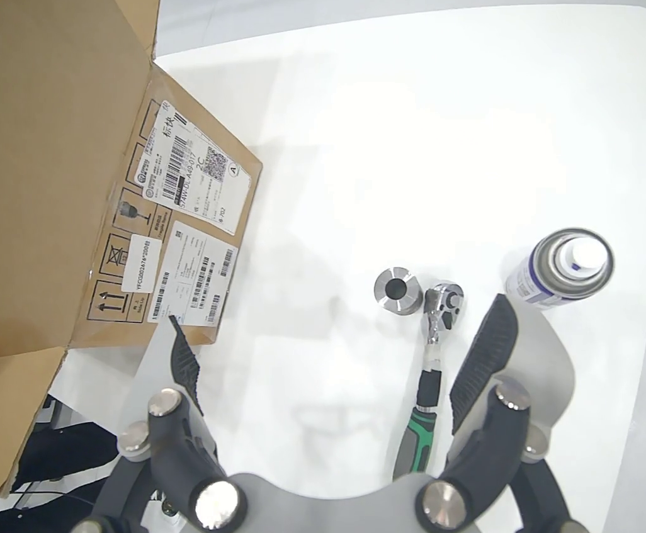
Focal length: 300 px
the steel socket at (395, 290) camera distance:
0.251m
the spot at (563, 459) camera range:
0.217m
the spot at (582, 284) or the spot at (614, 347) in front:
the spot at (582, 284)
